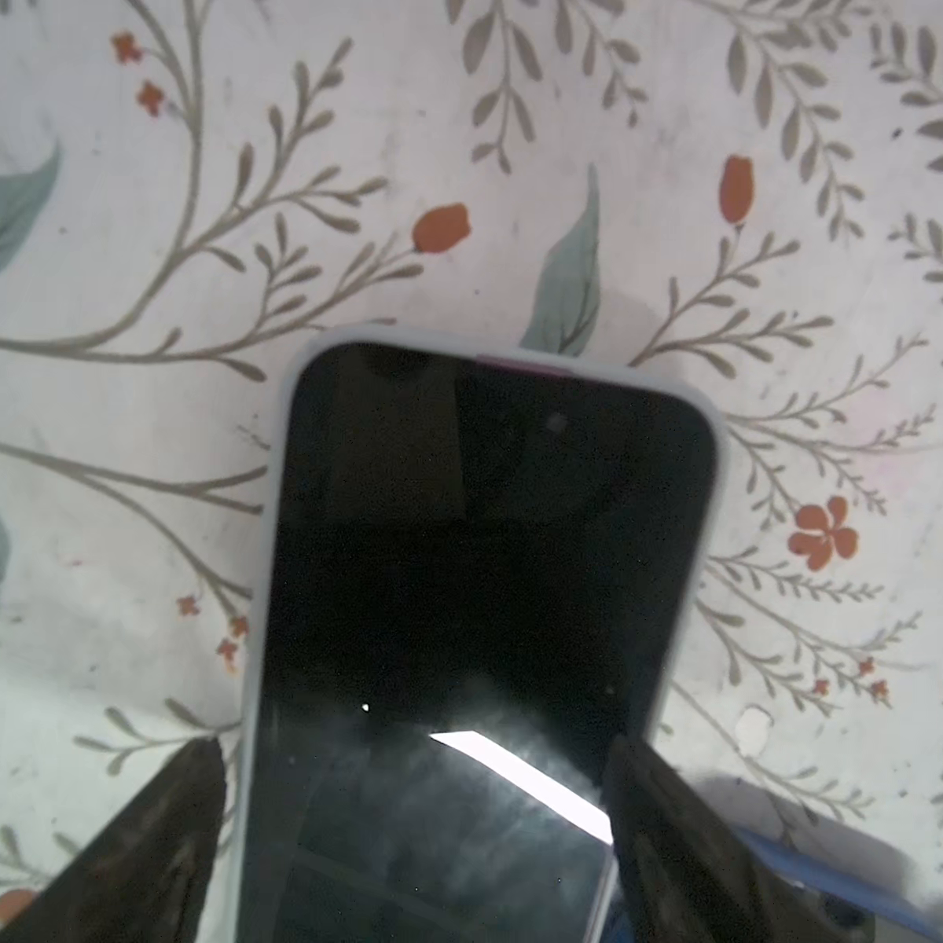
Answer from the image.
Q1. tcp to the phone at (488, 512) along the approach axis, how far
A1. 1.5 centimeters

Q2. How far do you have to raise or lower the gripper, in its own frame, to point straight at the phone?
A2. 4.1 centimeters up

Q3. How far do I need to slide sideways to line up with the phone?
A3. 1.3 centimeters to the right

